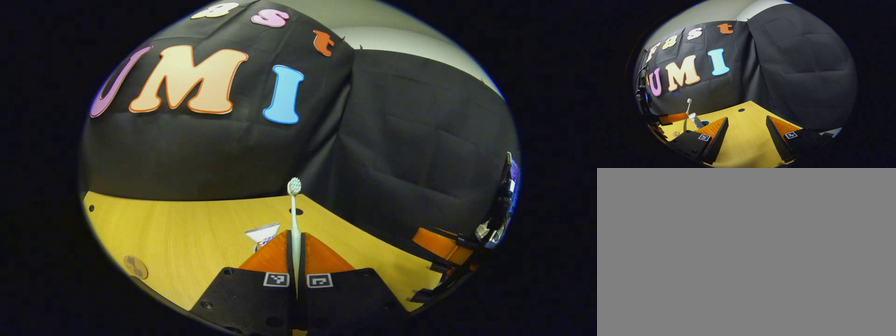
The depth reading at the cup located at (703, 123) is 29cm.
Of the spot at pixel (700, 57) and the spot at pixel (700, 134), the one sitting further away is the spot at pixel (700, 57).
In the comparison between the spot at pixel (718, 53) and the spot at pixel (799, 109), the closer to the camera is the spot at pixel (799, 109).
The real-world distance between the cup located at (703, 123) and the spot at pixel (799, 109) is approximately 74cm.
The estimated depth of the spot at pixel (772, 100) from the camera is 84cm.
